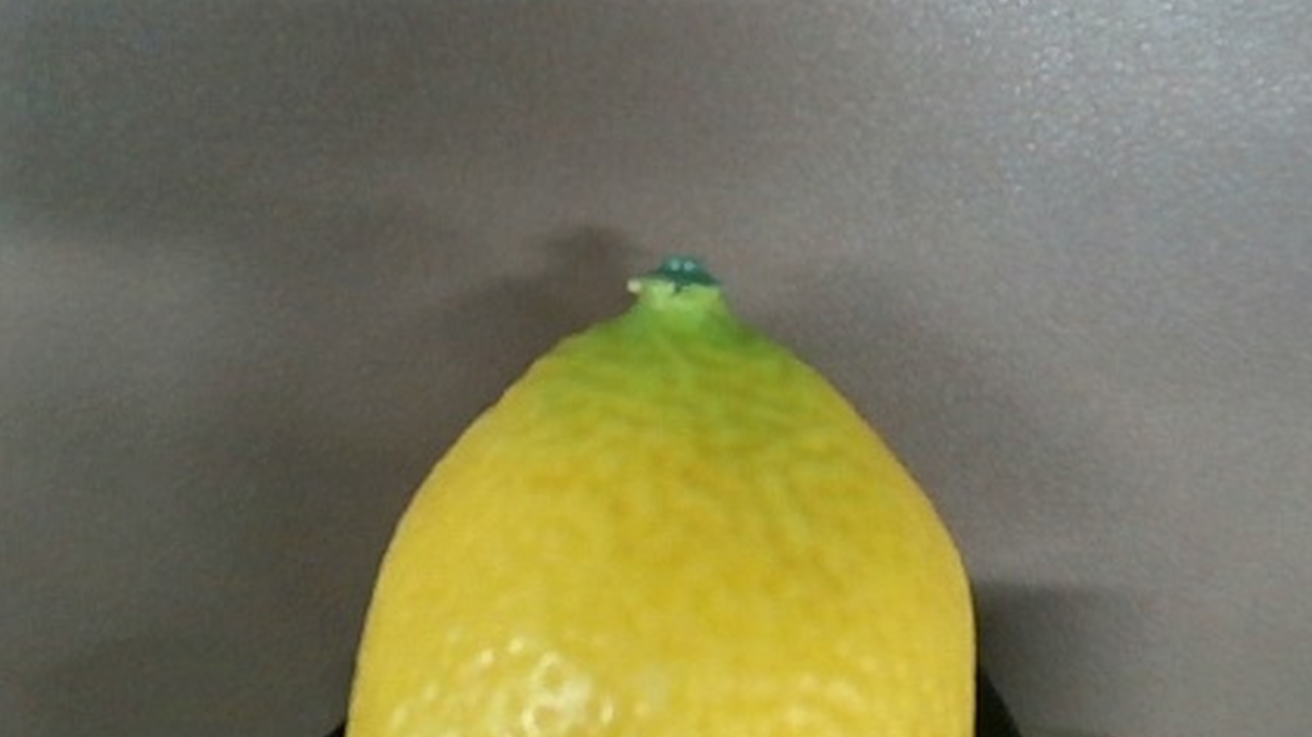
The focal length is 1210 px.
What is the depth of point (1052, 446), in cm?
14.8
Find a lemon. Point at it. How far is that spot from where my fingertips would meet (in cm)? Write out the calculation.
Where the fingertips would meet: pixel (699, 657), depth ≈ 16.4 cm
Lemon: pixel (663, 688), depth ≈ 8.9 cm
Ahead = object depth − fingertip depth = 8.9 − 16.4 = -7.5 cm
Right of the fingertips ≈ 0.2 cm
Down from the fingertips ≈ -2.5 cm
Total distance = √(ahead² + right² + down²) = √((-7.5)² + 0.2² + (-2.5)²) = 7.9 cm
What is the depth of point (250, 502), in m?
0.144
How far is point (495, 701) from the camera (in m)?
0.090
